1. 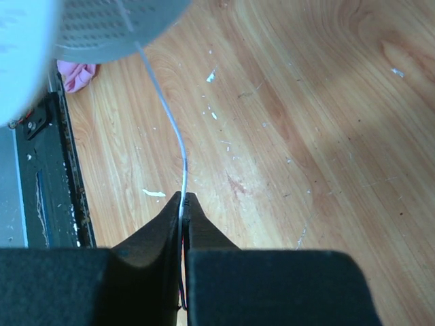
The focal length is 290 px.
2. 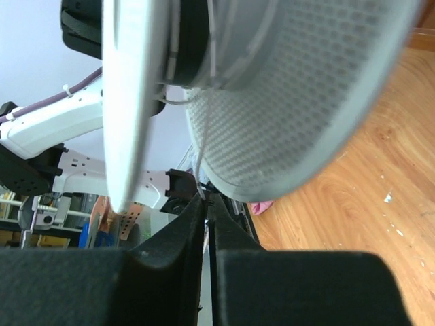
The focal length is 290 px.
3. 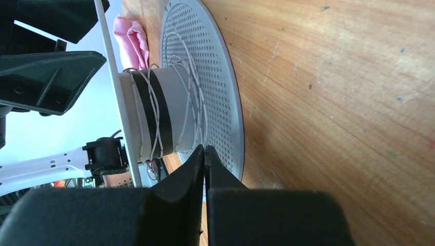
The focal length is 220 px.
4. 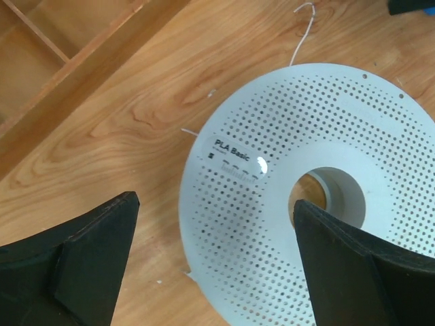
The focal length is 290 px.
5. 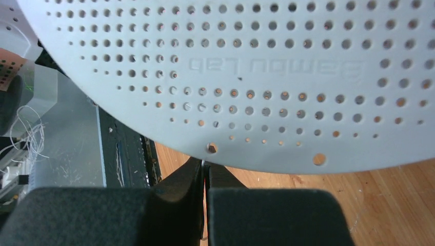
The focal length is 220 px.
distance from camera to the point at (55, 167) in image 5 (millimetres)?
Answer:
The scene depth at the point at (55, 167) in image 5 is 583mm.
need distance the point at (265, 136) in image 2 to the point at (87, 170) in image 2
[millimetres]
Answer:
Going straight from the point at (265, 136) in image 2 to the point at (87, 170) in image 2 covers 439mm.
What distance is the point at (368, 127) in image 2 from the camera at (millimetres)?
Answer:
The point at (368, 127) in image 2 has a depth from the camera of 394mm.
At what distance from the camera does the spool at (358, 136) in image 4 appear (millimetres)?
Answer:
Measured from the camera, the spool at (358, 136) in image 4 is 202mm away.
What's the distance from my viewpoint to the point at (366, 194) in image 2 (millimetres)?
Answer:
The camera sees the point at (366, 194) in image 2 at a depth of 372mm.
